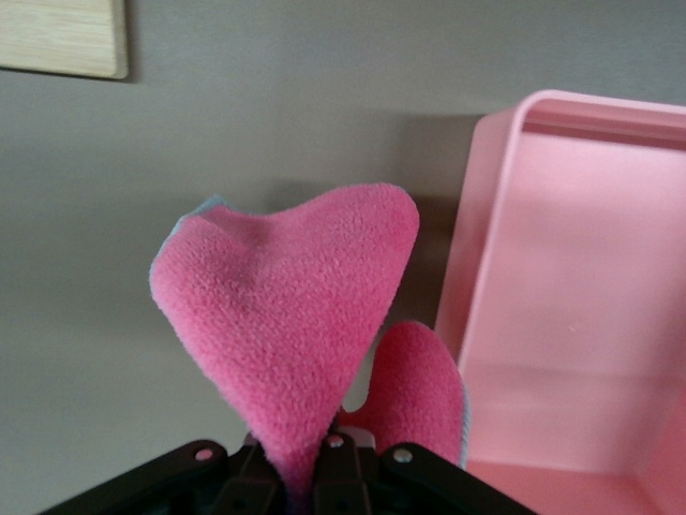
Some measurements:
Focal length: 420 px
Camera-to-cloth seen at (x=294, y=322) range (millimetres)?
~132 mm
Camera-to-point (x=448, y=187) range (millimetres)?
~307 mm
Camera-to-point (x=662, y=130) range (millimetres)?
~252 mm
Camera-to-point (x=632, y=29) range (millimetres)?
~270 mm
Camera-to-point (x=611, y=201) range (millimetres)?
~305 mm
